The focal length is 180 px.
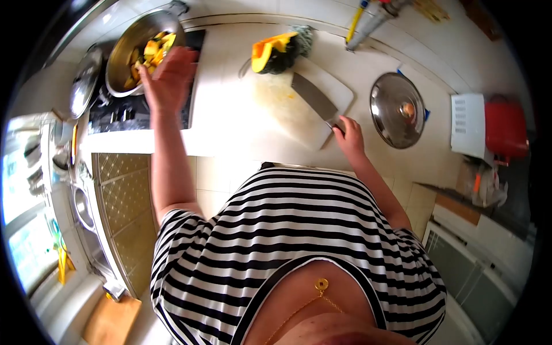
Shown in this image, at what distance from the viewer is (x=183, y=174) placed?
343 millimetres

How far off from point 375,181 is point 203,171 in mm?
1220

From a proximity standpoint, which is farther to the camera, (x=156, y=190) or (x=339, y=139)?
(x=339, y=139)

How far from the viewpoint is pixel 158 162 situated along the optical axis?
12.02 inches

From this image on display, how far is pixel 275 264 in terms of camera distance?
0.574 feet

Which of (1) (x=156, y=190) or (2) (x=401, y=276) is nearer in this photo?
(2) (x=401, y=276)

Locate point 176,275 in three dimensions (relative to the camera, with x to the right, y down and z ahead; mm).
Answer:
(-112, 108, 162)

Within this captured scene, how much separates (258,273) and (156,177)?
11.41 inches

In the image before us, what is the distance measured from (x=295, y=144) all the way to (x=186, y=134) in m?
0.390

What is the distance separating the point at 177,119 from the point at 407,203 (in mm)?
1963

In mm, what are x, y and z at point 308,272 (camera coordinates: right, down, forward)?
(37, 95, 166)

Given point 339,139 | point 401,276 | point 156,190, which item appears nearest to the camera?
point 401,276

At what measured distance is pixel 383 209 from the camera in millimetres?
327

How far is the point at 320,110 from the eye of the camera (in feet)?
1.726

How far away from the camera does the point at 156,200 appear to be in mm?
318

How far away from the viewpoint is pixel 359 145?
0.451 meters

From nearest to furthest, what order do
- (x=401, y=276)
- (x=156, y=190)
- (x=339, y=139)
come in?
(x=401, y=276), (x=156, y=190), (x=339, y=139)

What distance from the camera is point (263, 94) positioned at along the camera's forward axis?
52.0 cm

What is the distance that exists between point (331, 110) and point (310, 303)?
1.780ft

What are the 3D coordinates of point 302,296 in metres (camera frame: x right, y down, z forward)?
(0.029, 0.112, 0.146)

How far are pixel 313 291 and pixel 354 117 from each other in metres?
0.652

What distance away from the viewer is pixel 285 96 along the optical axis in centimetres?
52.0
